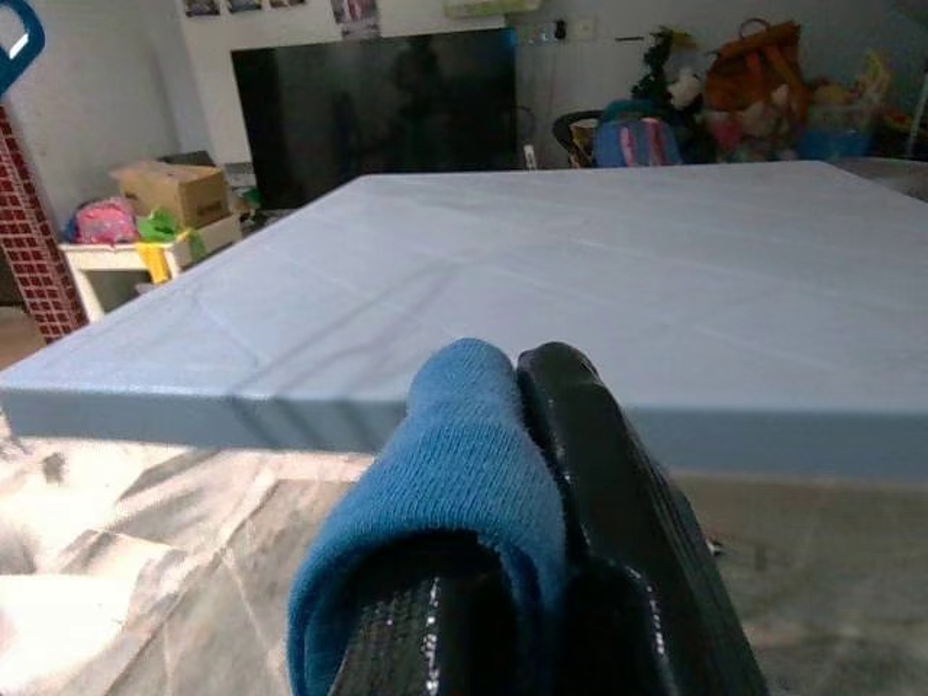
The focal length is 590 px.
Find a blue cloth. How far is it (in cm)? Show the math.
Pixel: (461, 464)
Endpoints: (324, 525), (558, 499)
Apparent size = √((558 - 324)² + (525 - 499)²) = 235 px
Physical size ≈ 2.5 cm
Depth = focal length · physical size / apparent size = 590 · 2.5 / 235 = 6.3 cm
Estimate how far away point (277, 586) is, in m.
1.11
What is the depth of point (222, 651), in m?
0.99
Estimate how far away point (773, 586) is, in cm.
102.5
